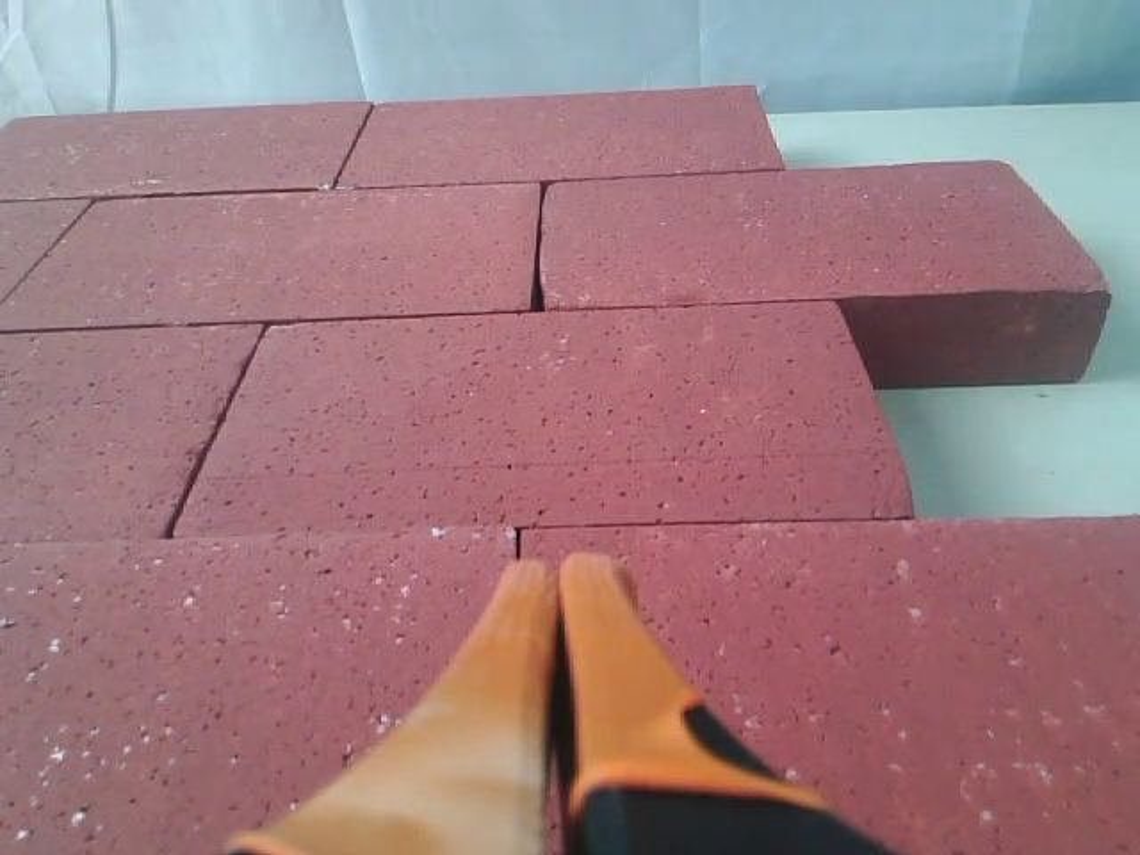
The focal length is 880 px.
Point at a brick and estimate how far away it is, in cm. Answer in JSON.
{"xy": [959, 280], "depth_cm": 36.6}
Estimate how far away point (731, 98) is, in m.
0.528
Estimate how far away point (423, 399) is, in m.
0.328
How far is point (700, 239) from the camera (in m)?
0.406
